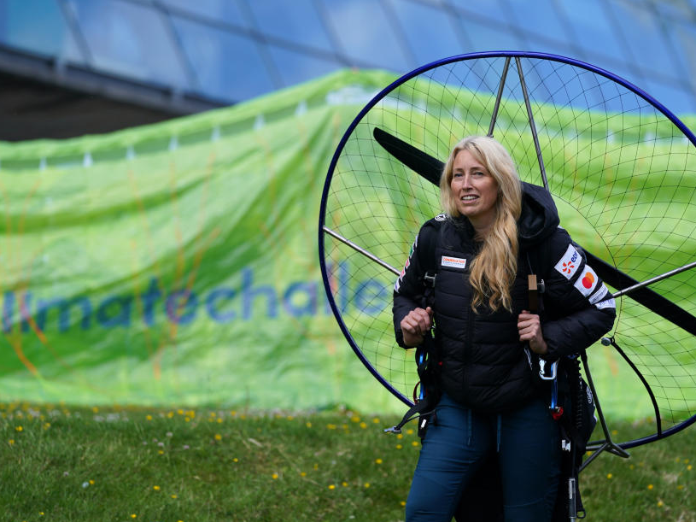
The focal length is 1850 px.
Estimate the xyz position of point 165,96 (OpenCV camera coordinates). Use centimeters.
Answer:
(-287, -259, 2906)

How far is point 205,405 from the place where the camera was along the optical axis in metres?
14.7

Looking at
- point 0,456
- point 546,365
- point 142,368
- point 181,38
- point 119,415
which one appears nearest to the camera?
point 546,365

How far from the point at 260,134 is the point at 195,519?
266 inches

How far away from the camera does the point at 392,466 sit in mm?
11360

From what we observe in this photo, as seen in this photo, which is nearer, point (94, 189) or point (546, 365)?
point (546, 365)

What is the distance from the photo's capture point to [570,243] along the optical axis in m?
7.31

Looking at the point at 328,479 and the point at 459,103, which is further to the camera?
the point at 459,103

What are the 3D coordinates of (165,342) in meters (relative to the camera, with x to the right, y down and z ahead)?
(-1.52, 0.68, 15.42)

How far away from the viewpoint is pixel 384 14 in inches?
1294

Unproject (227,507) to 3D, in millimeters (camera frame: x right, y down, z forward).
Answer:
(-666, 1365, 10244)

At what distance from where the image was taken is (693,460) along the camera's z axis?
1192cm

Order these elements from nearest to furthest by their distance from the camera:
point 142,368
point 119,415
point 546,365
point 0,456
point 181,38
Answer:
point 546,365, point 0,456, point 119,415, point 142,368, point 181,38

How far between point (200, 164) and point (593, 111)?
3630 millimetres

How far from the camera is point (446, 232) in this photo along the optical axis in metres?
7.54

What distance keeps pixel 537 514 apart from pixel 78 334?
9.06 metres

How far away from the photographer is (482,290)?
7.10 m

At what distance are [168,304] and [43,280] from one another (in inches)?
47.6

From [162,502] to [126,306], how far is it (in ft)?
18.9

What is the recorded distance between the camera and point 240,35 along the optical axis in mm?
30684

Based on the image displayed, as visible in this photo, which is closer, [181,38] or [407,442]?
[407,442]

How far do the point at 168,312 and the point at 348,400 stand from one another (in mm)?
1957

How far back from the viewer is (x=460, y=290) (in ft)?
23.7
